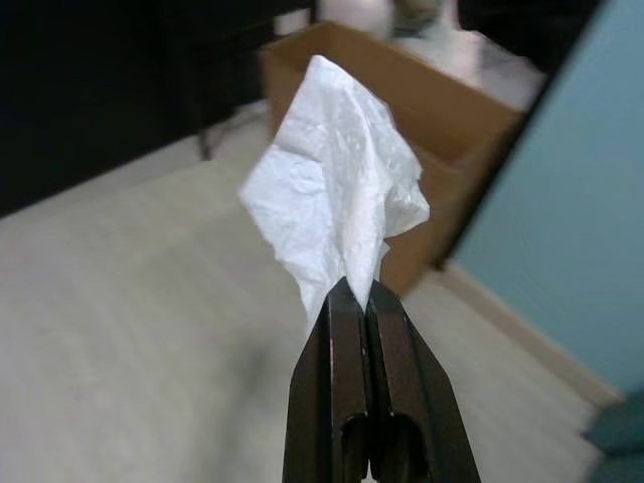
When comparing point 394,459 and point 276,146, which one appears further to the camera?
point 276,146

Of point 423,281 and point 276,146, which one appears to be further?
point 423,281

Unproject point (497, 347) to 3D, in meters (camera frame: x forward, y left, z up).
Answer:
(0.899, -0.388, -0.245)

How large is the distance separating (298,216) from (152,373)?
0.795 metres

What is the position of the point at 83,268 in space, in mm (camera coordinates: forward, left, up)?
(945, 556, -73)

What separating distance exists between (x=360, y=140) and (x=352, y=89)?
0.062ft

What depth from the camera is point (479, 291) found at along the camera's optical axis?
891 millimetres

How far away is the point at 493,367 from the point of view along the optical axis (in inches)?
34.57

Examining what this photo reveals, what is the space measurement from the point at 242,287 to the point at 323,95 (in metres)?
0.826

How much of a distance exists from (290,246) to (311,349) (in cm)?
7.3

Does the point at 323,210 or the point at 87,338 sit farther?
the point at 87,338

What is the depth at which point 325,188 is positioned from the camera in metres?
0.138

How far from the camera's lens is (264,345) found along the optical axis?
2.775ft

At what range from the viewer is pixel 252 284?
92.5cm

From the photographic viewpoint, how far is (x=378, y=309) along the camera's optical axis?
0.269ft

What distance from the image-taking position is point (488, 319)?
915mm

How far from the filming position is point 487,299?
0.887 metres
